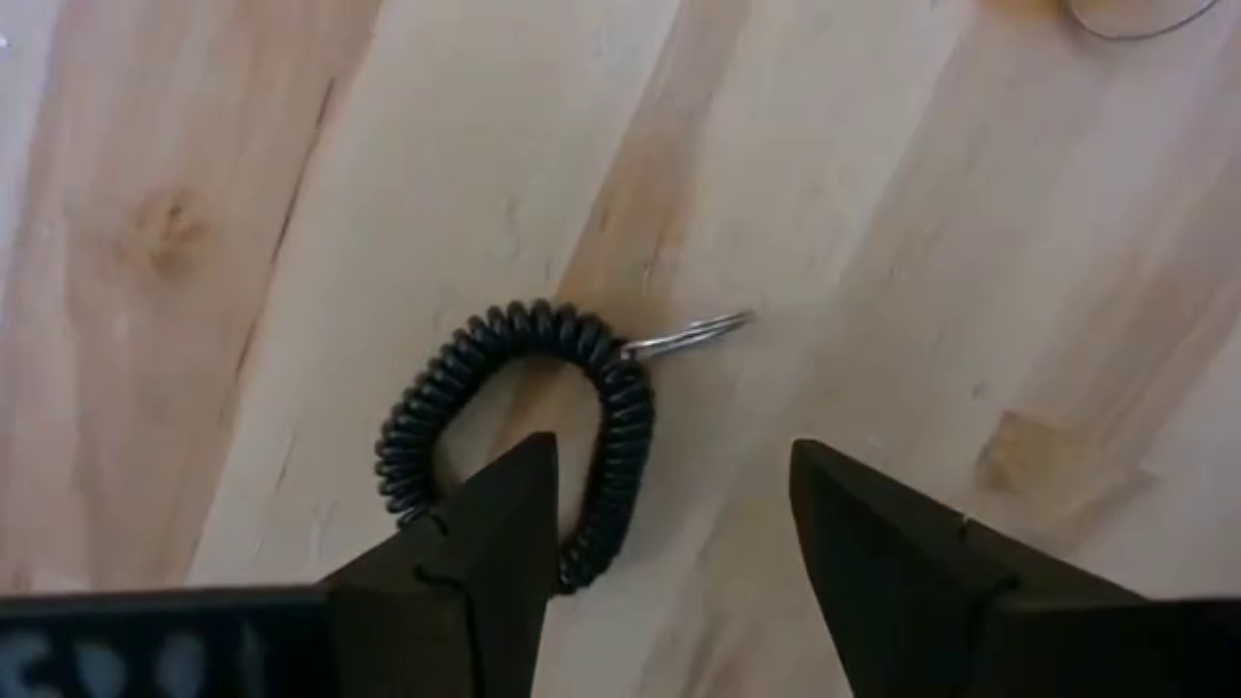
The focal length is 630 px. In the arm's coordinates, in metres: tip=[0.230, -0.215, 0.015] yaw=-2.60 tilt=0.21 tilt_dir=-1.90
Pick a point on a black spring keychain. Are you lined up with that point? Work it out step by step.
Black spring keychain: pixel (540, 328)
Spot straight below the gripper: (670, 442)
Gap right in the image ≈ -0.023 m
Gap up in the image ≈ 0.023 m
Image right, in the arm's axes = (cos(yaw), sin(yaw)) = (cos(-2.60), sin(-2.60)) = (-0.857, -0.516)
Image up, in the arm's axes = (-sin(yaw), cos(yaw)) = (0.516, -0.857)
Move = gap right × image right + gap up × image up = -0.023 × (-0.857, -0.516) + 0.023 × (0.516, -0.857) = (0.032, -0.008) m
Goal = tip + move = (0.230, -0.215) + (0.032, -0.008) = (0.262, -0.223) m
Distance to move = √(0.032² + (-0.008)²) = 0.033 m
Lined up (within 0.02 m)? 0.033 ≥ 0.02, so no
